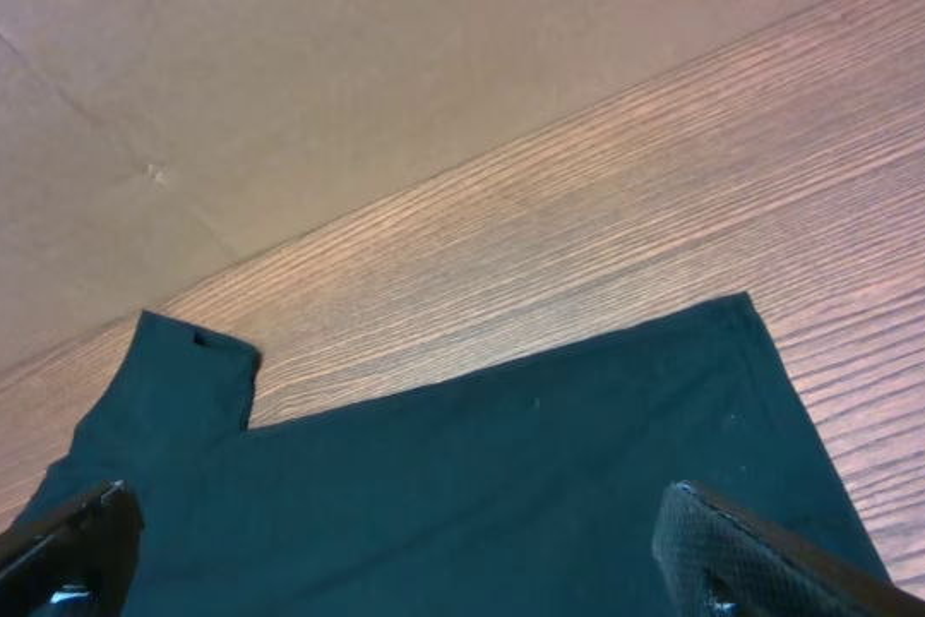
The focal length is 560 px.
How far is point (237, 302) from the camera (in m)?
0.524
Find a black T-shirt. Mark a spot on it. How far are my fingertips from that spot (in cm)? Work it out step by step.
Where the fingertips would meet: at (396, 510), depth ≈ 9.5 cm
Black T-shirt: at (454, 497), depth ≈ 36.5 cm
Forward = object depth − fingertip depth = 36.5 − 9.5 = 27.0 cm
Right of the fingertips ≈ 3.8 cm
Down from the fingertips ≈ 9.1 cm
Straight-line distance = √(forward² + right² + down²) = √(27.0² + 3.8² + 9.1²) = 28.7 cm
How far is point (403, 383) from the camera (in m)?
0.422
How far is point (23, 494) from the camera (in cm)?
49.9
